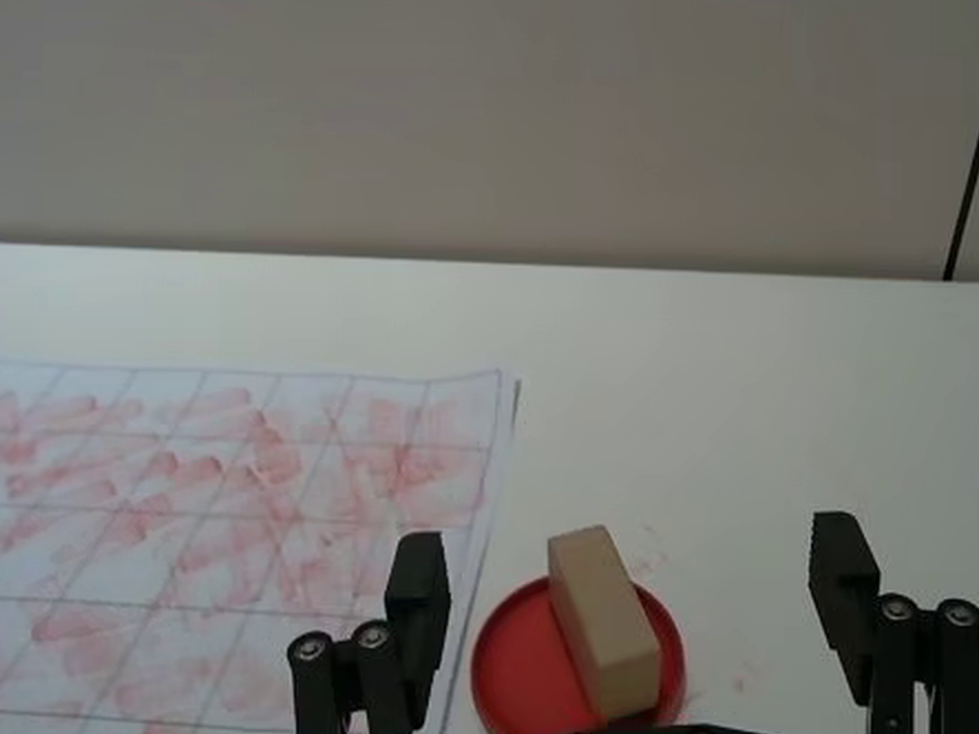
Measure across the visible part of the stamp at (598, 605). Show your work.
True size ≈ 5.4 cm
Edge pixels: (570, 532), (639, 712)
Size in pixels = √((639 − 570)² + (712 − 532)²) = 193 px
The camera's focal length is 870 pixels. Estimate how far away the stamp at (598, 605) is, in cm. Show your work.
Depth = focal length × true size / size in pixels = 870 × 5.4 / 193 = 24.3 cm
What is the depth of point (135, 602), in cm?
29.1
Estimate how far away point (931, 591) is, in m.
0.306
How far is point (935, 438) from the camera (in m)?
0.358
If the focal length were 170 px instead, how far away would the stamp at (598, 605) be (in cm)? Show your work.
Depth = focal length × true size / size in pixels = 170 × 5.4 / 193 = 4.8 cm
